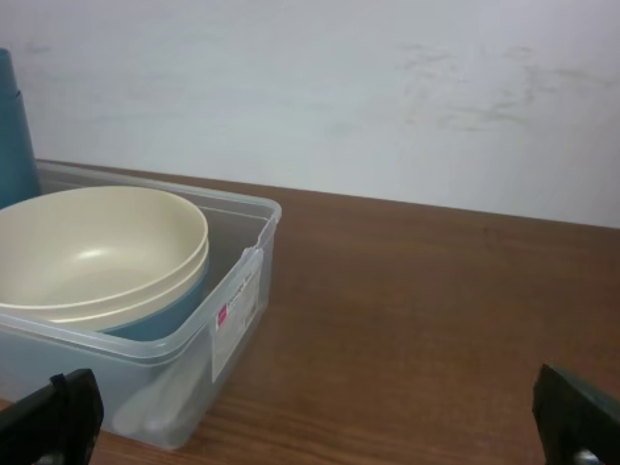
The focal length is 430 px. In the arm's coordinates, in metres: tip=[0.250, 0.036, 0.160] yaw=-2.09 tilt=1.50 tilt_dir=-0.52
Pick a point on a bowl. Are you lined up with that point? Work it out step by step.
Bowl: at (75, 250)
Where the gripper would land if lowered straight down: below the picture
Gap right in the picture ~ -0.200 m
Gap up in the picture ~ 0.255 m
Picture right, in the arm's axes = (cos(yaw), sin(yaw)) = (cos(-2.09), sin(-2.09)) = (-0.496, -0.868)
Picture up, in the arm's axes = (-sin(yaw), cos(yaw)) = (0.868, -0.496)
Move = gap right * picture right + gap up * picture up = -0.200 * (-0.496, -0.868) + 0.255 * (0.868, -0.496) = (0.321, 0.047) m
Target = tip + move = (0.250, 0.036) + (0.321, 0.047) = (0.571, 0.083) m
Length of the move = sqrt(0.321**2 + 0.047**2) = 0.324 m
Lined up (within 0.02 m)? 0.324 >= 0.02, so no
